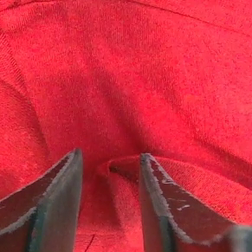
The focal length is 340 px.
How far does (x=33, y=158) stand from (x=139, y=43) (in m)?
0.075

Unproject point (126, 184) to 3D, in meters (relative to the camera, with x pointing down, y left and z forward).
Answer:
(0.029, 0.000, 0.172)

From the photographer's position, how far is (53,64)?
148mm

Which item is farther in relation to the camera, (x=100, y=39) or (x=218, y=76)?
(x=218, y=76)

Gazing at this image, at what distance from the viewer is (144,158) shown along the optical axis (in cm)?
14.0

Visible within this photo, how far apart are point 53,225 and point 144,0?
0.105m

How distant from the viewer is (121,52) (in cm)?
15.5

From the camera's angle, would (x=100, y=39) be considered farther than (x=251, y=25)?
No

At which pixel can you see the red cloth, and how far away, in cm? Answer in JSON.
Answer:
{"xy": [194, 48], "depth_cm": 16.7}

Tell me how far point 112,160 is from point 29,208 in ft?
0.281

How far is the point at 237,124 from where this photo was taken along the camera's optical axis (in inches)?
7.34

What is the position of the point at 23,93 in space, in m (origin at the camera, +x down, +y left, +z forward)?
(-0.014, 0.046, 0.151)

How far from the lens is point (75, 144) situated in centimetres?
16.2

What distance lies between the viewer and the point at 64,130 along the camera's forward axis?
6.26 inches

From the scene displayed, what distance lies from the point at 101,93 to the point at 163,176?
60 millimetres

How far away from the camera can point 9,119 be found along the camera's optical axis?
0.152m

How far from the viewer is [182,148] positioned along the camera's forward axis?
178 millimetres
